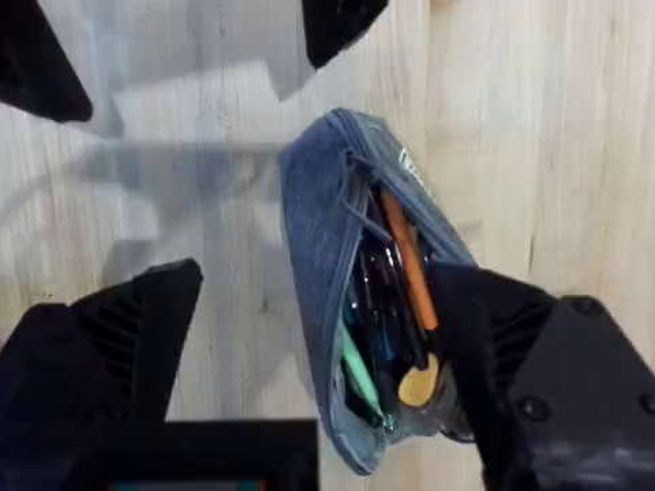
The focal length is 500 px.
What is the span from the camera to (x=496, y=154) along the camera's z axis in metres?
0.369

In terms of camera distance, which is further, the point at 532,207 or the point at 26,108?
the point at 532,207

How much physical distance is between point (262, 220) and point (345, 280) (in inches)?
3.90

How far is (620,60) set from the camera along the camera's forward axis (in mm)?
378

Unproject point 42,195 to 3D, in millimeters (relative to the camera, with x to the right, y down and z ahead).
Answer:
(-174, -30, 298)

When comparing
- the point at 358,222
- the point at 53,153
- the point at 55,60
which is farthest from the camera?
the point at 53,153

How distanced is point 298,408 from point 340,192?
188mm

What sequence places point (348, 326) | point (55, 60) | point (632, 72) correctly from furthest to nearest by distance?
point (632, 72), point (348, 326), point (55, 60)

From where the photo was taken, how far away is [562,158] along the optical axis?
38.4 centimetres

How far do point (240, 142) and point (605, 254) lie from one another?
0.999 feet

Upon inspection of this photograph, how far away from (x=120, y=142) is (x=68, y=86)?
11.8cm

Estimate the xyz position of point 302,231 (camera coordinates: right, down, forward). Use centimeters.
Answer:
(-1.5, -0.8, 29.1)

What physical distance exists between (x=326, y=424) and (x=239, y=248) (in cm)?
12.7

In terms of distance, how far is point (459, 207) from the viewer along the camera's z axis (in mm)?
371

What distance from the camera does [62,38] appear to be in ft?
0.927

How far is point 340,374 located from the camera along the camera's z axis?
342 millimetres

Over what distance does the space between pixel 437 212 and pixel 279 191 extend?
0.113m

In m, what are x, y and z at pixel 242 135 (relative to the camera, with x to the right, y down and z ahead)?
(-0.055, -0.071, 0.320)

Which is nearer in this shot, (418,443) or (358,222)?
(358,222)

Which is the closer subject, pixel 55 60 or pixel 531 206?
pixel 55 60

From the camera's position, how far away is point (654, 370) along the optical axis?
45.4 centimetres

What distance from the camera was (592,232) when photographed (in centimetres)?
40.5

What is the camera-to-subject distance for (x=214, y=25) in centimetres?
30.2
